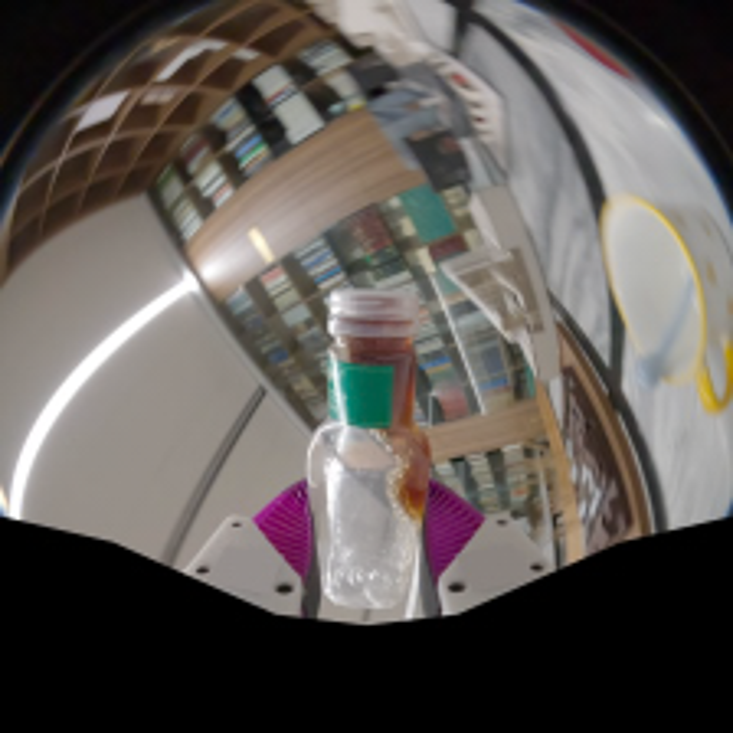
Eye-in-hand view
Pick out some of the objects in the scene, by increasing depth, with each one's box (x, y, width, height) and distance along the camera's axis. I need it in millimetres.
book: [406, 131, 65, 59]; 404 mm
book: [399, 187, 59, 58]; 1840 mm
book: [429, 236, 39, 29]; 1967 mm

